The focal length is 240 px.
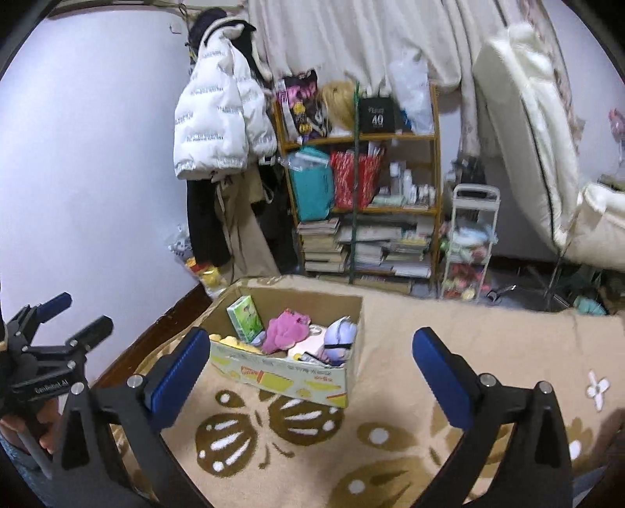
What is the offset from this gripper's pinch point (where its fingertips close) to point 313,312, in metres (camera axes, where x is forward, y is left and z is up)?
(0.286, -0.002, -0.055)

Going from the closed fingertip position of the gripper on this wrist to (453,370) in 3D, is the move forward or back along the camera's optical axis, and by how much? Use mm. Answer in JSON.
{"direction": "back", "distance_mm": 61}

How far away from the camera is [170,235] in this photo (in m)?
1.117

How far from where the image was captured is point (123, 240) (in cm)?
90.2

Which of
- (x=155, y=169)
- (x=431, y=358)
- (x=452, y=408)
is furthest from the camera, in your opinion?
(x=155, y=169)

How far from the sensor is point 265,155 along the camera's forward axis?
0.949 metres

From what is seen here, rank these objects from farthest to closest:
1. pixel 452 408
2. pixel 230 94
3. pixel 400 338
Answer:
pixel 230 94 → pixel 400 338 → pixel 452 408

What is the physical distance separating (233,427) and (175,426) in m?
0.115

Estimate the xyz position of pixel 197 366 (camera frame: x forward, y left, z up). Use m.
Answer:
(0.088, 0.049, -0.046)

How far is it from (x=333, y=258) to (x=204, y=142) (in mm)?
799

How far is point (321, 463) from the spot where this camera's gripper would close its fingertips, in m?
0.263

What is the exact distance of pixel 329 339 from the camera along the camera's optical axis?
1.113ft

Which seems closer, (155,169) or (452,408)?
(452,408)

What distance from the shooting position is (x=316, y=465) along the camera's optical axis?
23.8 cm

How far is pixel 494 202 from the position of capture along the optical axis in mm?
662

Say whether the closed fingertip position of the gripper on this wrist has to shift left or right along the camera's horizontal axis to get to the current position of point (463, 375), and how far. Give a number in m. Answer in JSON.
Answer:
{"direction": "right", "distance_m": 0.052}

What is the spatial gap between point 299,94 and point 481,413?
1.079m

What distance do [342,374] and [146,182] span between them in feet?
4.053

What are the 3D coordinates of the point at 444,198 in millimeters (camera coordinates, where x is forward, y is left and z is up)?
(913, -578, 266)

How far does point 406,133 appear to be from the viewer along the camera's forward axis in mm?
833

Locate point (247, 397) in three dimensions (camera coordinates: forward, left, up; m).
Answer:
(0.342, 0.105, -0.228)

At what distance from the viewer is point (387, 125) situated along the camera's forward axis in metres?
0.834

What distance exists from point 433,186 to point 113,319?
170.6cm

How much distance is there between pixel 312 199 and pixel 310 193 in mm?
32

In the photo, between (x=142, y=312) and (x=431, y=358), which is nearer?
(x=431, y=358)

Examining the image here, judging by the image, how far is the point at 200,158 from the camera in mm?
706

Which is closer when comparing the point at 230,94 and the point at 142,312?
the point at 230,94
